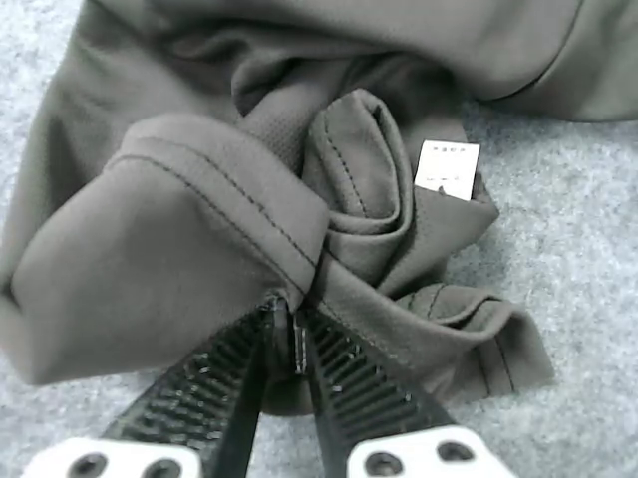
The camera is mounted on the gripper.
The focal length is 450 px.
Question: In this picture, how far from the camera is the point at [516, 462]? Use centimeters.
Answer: 14 cm.

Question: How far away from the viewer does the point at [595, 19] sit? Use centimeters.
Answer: 13 cm.

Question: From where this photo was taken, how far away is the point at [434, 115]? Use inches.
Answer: 6 in.

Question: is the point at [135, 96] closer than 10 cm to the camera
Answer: No.

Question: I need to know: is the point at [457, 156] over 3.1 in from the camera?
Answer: Yes.

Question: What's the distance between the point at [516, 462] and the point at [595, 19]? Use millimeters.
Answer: 133 mm.

